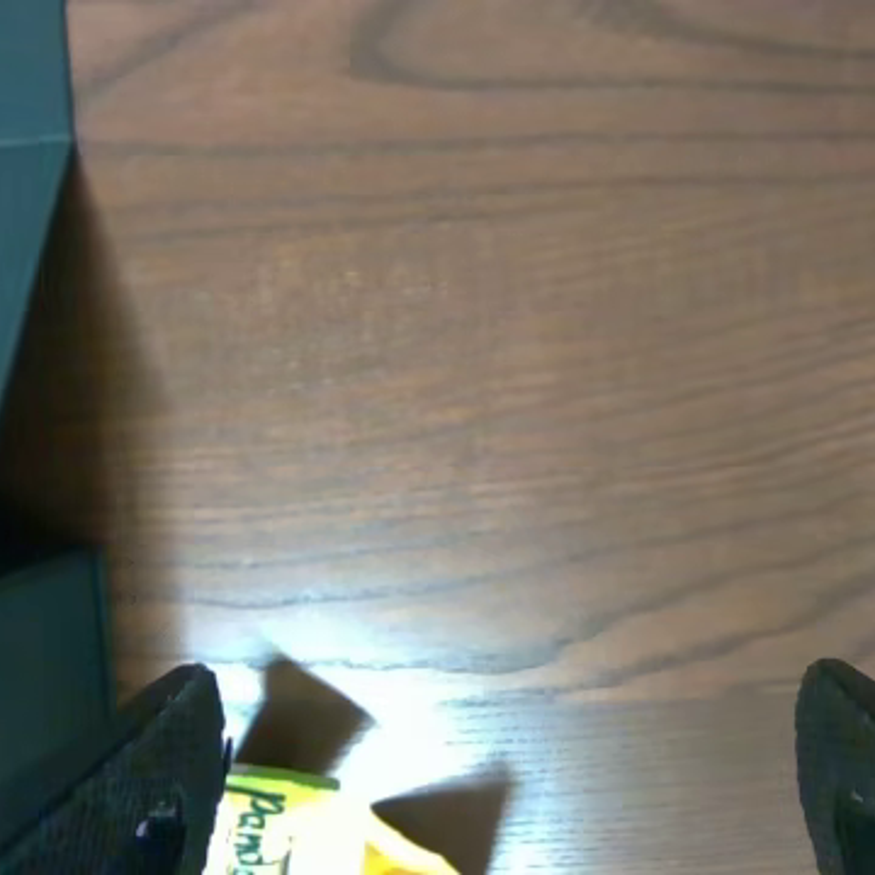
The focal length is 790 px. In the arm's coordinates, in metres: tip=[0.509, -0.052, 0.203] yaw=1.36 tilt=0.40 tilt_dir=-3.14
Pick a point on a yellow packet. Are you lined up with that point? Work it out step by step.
Yellow packet: pixel (292, 830)
Spot straight below the gripper: (550, 502)
Gap right in the image: about -0.096 m
Gap up in the image: about -0.123 m
Image right, in the arm's axes = (cos(yaw), sin(yaw)) = (cos(1.36), sin(1.36)) = (0.209, 0.978)
Image up, in the arm's axes = (-sin(yaw), cos(yaw)) = (-0.978, 0.209)
Move = gap right * image right + gap up * image up = -0.096 * (0.209, 0.978) + (-0.123) * (-0.978, 0.209) = (0.100, -0.120) m
Target = tip + move = (0.509, -0.052) + (0.100, -0.120) = (0.609, -0.172) m
Length of the move = sqrt(0.100^2 + (-0.120)^2) = 0.156 m
Lined up (within 0.02 m)? 0.156 >= 0.02, so no
